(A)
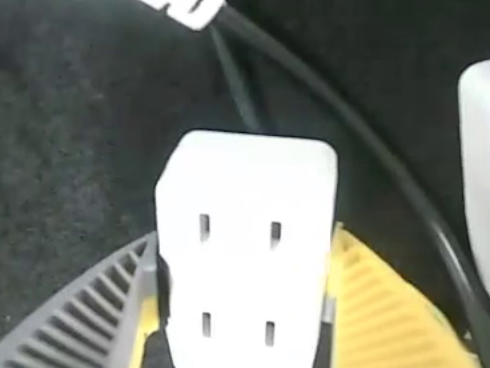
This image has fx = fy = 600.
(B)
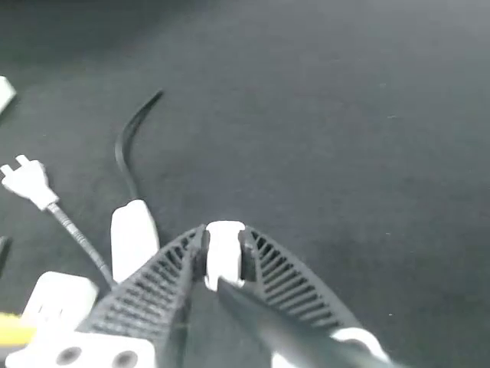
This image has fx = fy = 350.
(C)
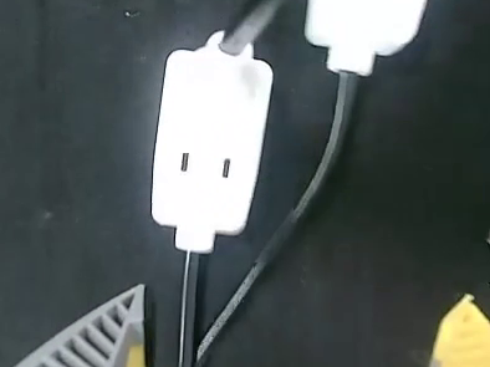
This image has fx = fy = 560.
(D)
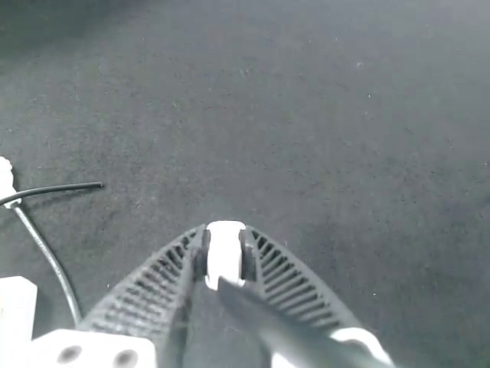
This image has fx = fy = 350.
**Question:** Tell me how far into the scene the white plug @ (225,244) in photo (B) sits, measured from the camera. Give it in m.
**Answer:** 0.120m.

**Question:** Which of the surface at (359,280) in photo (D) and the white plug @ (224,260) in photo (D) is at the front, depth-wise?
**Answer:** The white plug @ (224,260) in photo (D).

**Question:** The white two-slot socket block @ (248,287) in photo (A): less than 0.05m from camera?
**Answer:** No.

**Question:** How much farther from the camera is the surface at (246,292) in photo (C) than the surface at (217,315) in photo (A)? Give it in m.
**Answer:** 0.064m.

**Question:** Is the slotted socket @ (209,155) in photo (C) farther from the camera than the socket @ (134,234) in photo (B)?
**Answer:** No.

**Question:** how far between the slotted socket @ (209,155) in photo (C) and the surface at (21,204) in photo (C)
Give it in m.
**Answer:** 0.064m.

